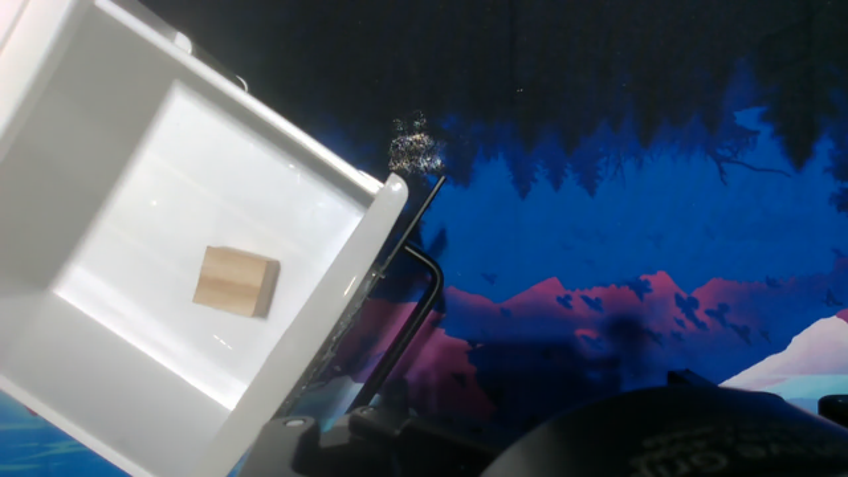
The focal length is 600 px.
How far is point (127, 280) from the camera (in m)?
0.329
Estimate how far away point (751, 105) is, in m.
0.427
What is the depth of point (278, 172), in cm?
32.2
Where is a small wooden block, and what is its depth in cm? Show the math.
Pixel: (236, 282)
Opposite edges: (200, 272), (272, 290)
Size in the image = √((272 − 200)² + (290 − 272)²) = 74 px
True size ≈ 3.6 cm
Depth = focal length × true size / size in the image = 600 × 3.6 / 74 = 29.2 cm
